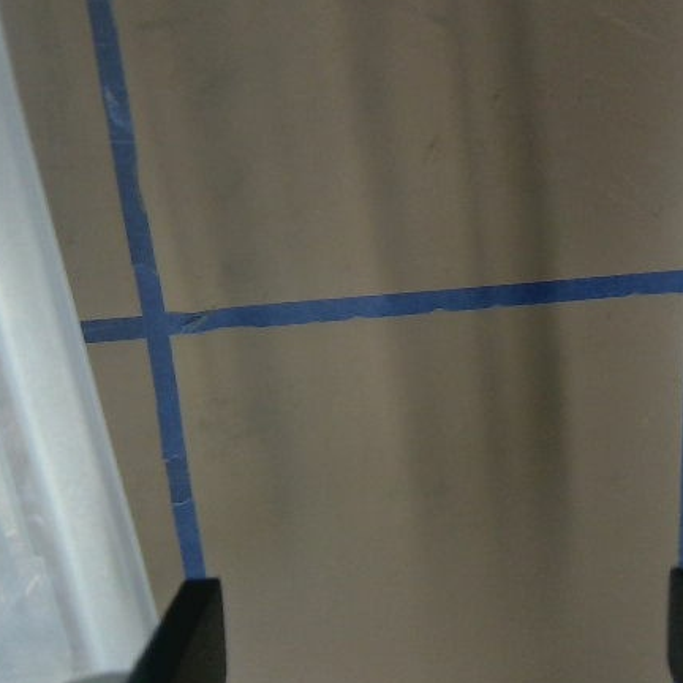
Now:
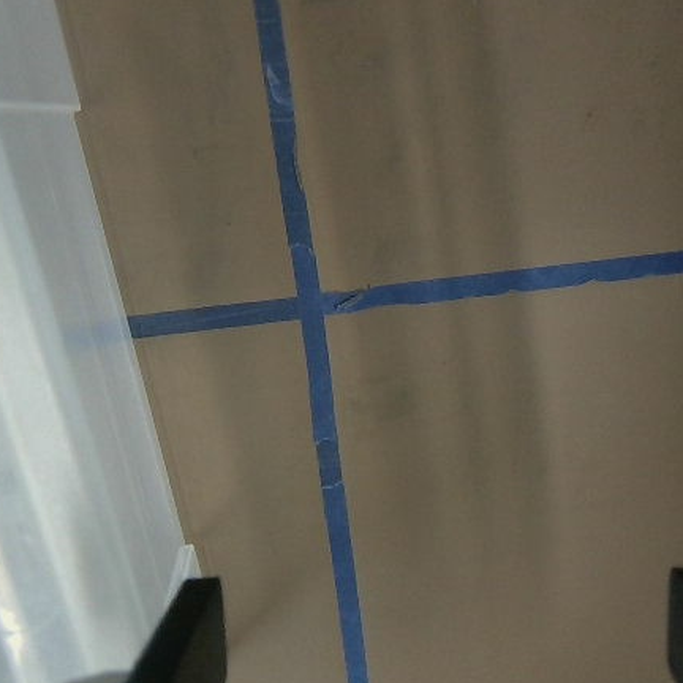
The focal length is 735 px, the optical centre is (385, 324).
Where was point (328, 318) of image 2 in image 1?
[173, 338]
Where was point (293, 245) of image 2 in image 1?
[136, 266]
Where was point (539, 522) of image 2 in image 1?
[392, 545]
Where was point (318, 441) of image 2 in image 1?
[167, 459]
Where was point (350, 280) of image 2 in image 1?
[195, 301]
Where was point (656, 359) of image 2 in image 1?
[506, 389]
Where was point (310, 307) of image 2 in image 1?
[156, 326]
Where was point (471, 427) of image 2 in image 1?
[321, 450]
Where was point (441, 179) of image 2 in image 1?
[284, 205]
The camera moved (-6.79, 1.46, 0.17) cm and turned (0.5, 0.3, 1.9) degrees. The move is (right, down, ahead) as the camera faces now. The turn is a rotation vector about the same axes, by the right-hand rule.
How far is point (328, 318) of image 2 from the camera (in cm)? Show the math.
Same point in image 1: (173, 338)
Lens distortion: small
With the camera's turn undone = (173, 338) rotated by (-0.5, -0.3, -1.9) degrees = (169, 352)
Shift in x = 169 - 328 = -159 px
Pixels from centre = 169 - 385 = -216 px
Depth = (focal length · move right - pixels from centre · move ahead) / shift = (735 · (-6.79) - (-216) · 0.17) / (-159) = (-4990.65 - (-36.72)) / (-159) = -4953.93 / (-159) = 31.2 cm
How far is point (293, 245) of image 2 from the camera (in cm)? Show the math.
Same point in image 1: (136, 266)
Lens distortion: small
With the camera's turn undone = (136, 266) rotated by (-0.5, -0.3, -1.9) degrees = (130, 281)
Shift in x = 130 - 293 = -163 px
Pixels from centre = 130 - 385 = -255 px
Depth = (focal length · move right - pixels from centre · move ahead) / shift = (735 · (-6.79) - (-255) · 0.17) / (-163) = (-4990.65 - (-43.35)) / (-163) = -4947.3 / (-163) = 30.4 cm
